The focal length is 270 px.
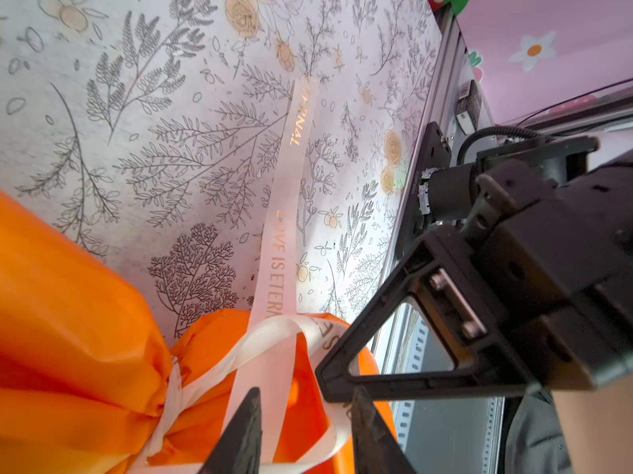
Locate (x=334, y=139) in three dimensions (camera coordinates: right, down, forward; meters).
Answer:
(0.016, -0.086, 0.257)

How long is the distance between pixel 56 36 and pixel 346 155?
0.21 meters

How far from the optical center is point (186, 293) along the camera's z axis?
0.531 feet

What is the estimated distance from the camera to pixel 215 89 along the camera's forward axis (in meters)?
0.18

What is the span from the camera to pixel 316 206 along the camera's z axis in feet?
0.78

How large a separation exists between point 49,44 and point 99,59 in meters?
0.02

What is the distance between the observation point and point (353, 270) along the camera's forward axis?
27.1cm

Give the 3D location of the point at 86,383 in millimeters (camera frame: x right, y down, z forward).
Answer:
(-72, 43, 78)

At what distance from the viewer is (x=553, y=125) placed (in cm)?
52.5

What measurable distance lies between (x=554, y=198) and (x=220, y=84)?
19.0 cm

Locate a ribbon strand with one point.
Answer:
(283,229)

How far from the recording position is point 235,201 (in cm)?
18.6

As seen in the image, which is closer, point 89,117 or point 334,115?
point 89,117

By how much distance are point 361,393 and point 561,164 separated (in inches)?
11.20

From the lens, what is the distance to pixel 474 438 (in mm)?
496

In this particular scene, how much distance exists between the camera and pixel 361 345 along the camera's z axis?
12.2cm

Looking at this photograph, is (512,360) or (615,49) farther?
(615,49)
